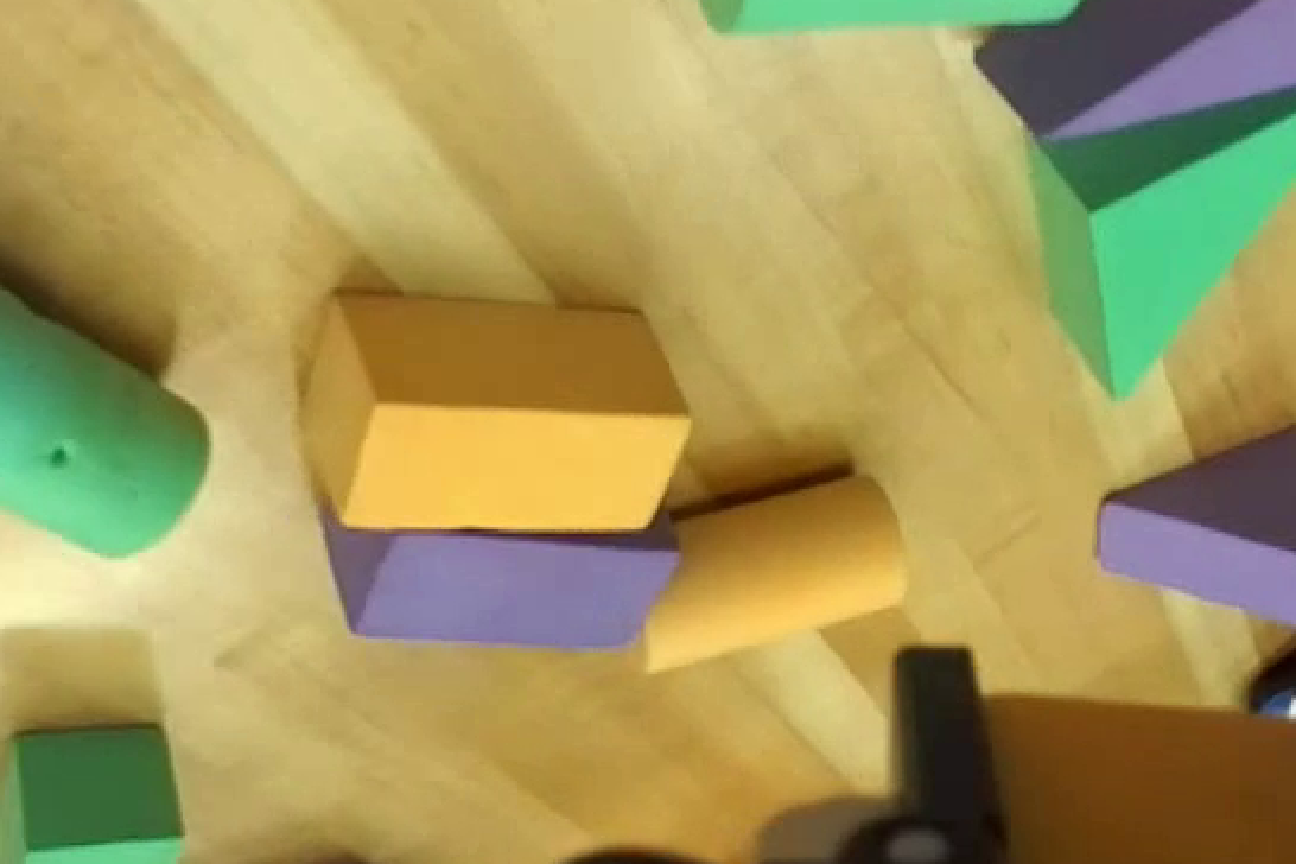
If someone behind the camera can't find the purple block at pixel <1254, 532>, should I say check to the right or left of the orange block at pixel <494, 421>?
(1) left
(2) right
(2)
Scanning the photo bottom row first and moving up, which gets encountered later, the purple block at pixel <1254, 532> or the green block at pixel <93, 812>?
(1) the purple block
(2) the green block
(1)
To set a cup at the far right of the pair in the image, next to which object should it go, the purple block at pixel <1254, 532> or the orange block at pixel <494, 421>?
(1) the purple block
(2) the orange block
(1)
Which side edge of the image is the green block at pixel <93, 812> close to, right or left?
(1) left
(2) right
(1)
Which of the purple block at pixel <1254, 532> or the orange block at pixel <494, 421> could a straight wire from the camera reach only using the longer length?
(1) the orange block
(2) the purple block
(2)
